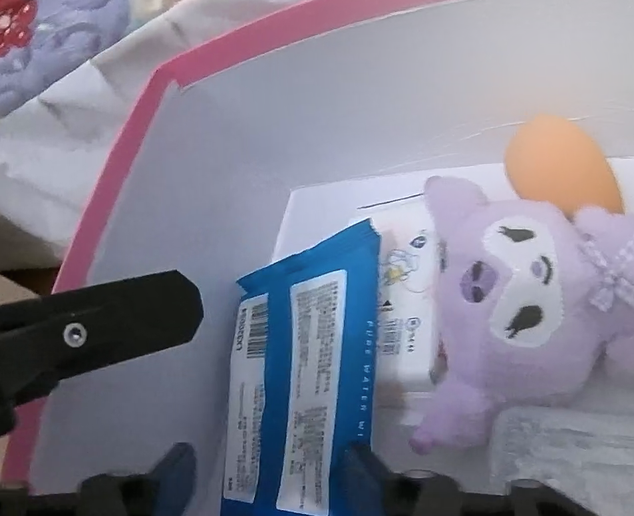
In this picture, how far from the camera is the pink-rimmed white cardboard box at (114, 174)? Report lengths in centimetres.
It's about 18.3 cm away.
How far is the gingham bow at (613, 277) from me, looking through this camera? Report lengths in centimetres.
Depth: 13.9 cm.
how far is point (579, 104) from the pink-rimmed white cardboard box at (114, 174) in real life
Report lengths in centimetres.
Looks like 18.2 cm.
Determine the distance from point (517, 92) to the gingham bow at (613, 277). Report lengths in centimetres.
approx 7.8 cm
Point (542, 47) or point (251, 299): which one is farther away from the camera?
Point (251, 299) is further.
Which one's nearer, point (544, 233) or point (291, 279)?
Point (544, 233) is nearer the lens.
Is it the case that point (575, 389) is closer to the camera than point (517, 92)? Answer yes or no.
Yes.
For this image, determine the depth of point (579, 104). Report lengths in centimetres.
Roughly 16.6 cm from the viewpoint.
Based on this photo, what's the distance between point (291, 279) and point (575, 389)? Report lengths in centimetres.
About 11.8 cm apart.
